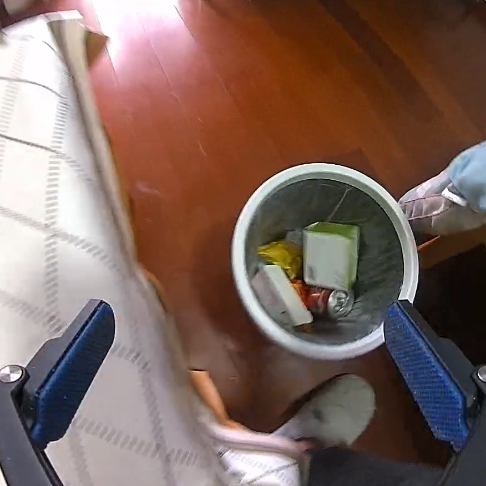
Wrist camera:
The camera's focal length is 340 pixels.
How far does the yellow wrapper at (278, 258) sit from the crushed can at (339, 302)?
(A) 12.8 cm (B) 51.0 cm (C) 101.8 cm (D) 25.6 cm
(A) 12.8 cm
Between the green-and-white carton at (331, 255) and the small white box at (281, 297), how far is it?
(A) 9.9 cm (B) 18.5 cm
(A) 9.9 cm
From this photo, how wide is the green-and-white carton?
(A) 5.6 cm (B) 12.9 cm (C) 8.5 cm
(C) 8.5 cm
What's the range from the camera to the grey slipper?
(A) 50.5 cm (B) 12.6 cm (C) 101.1 cm (D) 25.2 cm
(A) 50.5 cm
Which has the lower depth value, the white round trash bin or the small white box?
(A) the small white box (B) the white round trash bin
(B) the white round trash bin
The crushed can is how far from the camera?
(A) 50.5 cm (B) 27.5 cm
(A) 50.5 cm
